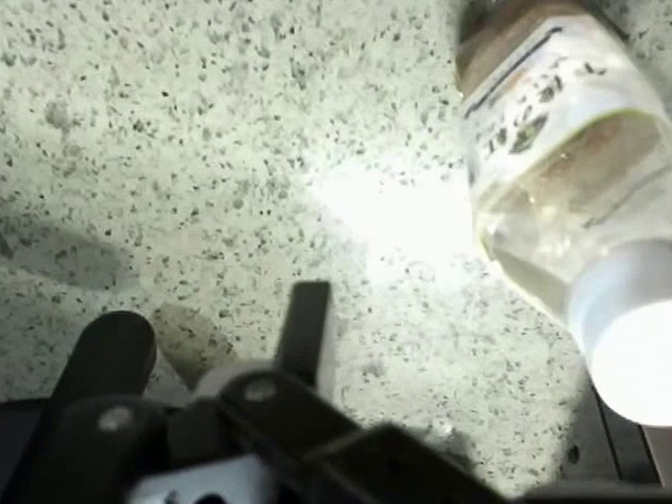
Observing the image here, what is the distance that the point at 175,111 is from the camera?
0.365 meters

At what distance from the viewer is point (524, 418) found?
1.401 ft

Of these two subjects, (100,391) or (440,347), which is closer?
(100,391)

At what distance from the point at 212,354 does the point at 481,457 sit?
156 millimetres

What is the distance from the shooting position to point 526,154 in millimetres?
223

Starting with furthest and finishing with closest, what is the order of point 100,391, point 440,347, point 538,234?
1. point 440,347
2. point 100,391
3. point 538,234

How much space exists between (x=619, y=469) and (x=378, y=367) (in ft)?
0.440

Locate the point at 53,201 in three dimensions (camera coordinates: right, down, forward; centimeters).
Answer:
(-13.2, -2.4, 39.3)

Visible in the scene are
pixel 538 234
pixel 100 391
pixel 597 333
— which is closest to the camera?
pixel 597 333

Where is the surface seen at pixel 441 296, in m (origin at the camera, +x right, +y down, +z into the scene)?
(0.052, 0.022, 0.396)

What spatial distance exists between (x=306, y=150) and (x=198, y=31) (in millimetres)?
68

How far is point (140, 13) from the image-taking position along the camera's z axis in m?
0.346

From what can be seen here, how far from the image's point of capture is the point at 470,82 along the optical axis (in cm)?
29.4

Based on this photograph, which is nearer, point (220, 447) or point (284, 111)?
point (220, 447)

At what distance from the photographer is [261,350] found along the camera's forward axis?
423mm

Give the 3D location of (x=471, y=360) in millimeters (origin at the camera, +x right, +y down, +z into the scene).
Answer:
(70, 56, 413)

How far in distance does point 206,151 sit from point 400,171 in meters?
0.089

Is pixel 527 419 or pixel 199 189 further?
pixel 527 419

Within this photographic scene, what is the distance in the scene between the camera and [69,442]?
0.106m

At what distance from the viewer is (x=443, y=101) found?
34.9cm

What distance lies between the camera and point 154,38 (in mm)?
350

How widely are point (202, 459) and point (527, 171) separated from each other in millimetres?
138

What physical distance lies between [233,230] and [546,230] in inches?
8.15
